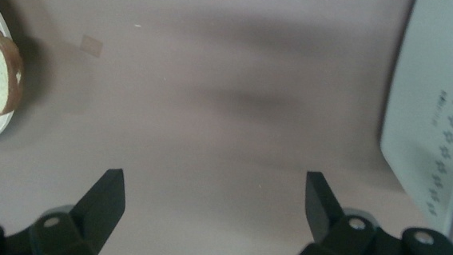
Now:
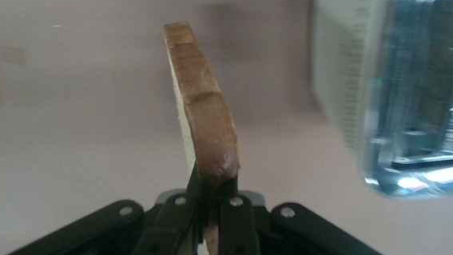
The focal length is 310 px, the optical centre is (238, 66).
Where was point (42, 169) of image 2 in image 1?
[80, 167]
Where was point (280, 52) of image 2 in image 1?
[351, 97]
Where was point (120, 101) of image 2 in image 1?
[175, 113]
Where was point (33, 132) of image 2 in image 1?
[84, 125]
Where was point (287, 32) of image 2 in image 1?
[363, 77]
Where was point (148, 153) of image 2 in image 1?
[187, 176]
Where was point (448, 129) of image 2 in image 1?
out of view
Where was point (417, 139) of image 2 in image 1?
out of view
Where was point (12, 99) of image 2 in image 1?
[76, 88]
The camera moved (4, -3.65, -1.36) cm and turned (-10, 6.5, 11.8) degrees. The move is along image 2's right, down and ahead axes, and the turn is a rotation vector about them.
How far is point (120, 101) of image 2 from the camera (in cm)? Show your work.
In image 1: (175, 113)
Lens distortion: small
Without the rotation = (175, 113) rotated by (10, -6.5, -11.8) degrees = (144, 75)
Shift in y = 75 - 101 = -26 px
Pixels from centre = 75 - 66 = 9 px
Depth = (focal length · move down - pixels from centre · move ahead) / shift = (310 · (-3.65) - 9 · (-1.36)) / (-26) = (-1131.5 - (-12.24)) / (-26) = -1119.26 / (-26) = 43.0 cm
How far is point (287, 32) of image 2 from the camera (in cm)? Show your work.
In image 1: (363, 77)
Lens distortion: small
Without the rotation = (363, 77) rotated by (10, -6.5, -11.8) degrees = (320, 2)
Shift in x = 320 - 287 = 33 px
Pixels from centre = 320 - 238 = 82 px
Depth = (focal length · move right - pixels from centre · move ahead) / shift = (310 · 4 - 82 · (-1.36)) / 33 = (1240 - (-111.52)) / 33 = 1351.52 / 33 = 41.0 cm
